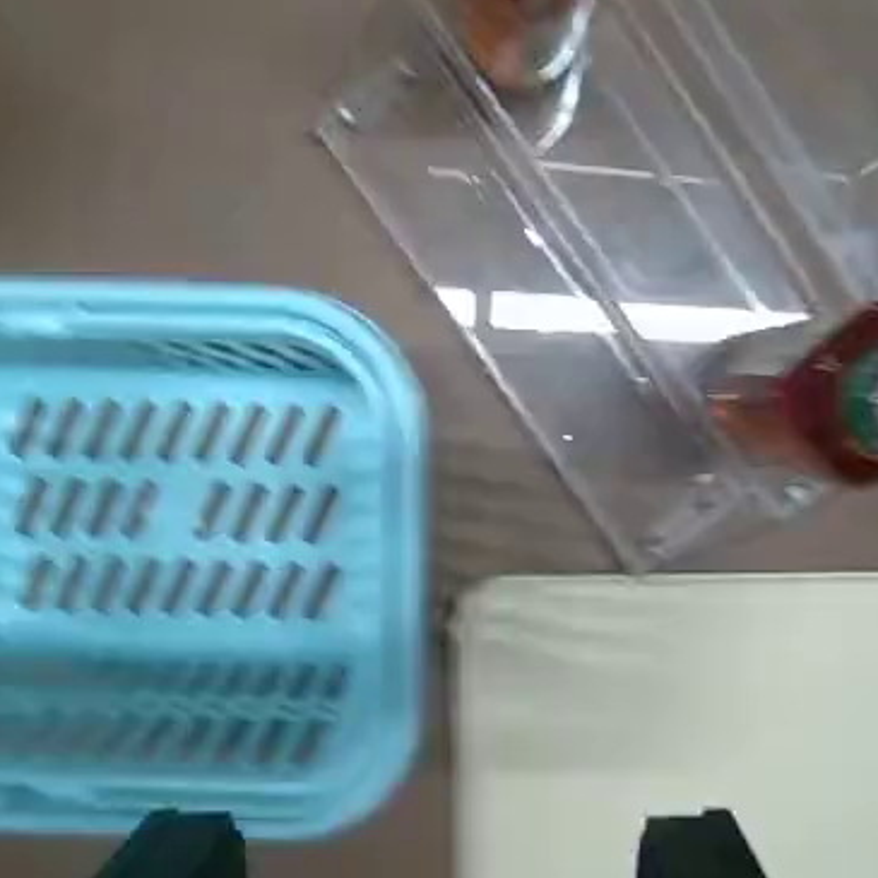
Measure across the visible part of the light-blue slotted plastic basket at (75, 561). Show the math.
Actual size ~ 23.3 cm
Opposite edges: (65, 830), (79, 279)
Size in pixels = sqrt((79 - 65)**2 + (830 - 279)**2) = 551 px
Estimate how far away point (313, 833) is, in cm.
39.9
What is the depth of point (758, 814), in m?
0.587
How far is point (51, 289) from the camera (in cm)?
36.6
